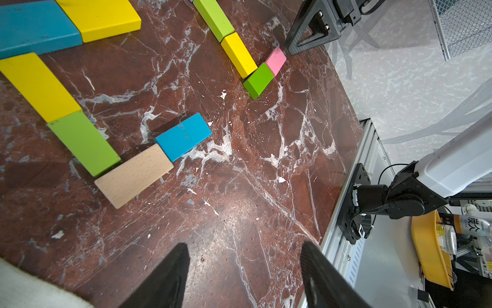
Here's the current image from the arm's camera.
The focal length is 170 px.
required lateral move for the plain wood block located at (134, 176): left
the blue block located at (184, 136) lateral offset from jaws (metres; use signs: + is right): -0.069
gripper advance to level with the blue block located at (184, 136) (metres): 0.120
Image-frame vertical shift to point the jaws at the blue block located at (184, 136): up
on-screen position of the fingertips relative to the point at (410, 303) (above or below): above
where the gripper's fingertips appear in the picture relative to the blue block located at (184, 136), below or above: below
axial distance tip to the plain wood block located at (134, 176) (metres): 0.072
